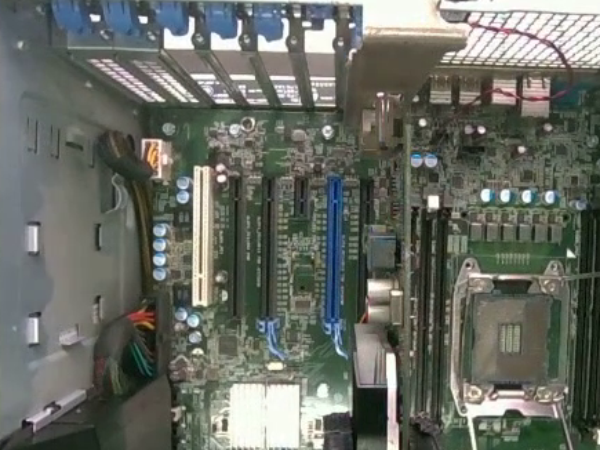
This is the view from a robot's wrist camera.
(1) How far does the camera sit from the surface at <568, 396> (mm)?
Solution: It's about 333 mm away.
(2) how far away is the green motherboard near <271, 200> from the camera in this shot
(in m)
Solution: Close to 0.350 m.
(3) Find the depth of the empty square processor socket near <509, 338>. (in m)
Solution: That's 0.336 m.
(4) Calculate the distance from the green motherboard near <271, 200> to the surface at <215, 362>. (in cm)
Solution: 10.9 cm or so.
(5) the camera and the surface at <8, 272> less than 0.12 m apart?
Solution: Nope.
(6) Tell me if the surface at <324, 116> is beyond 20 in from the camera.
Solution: Nope.
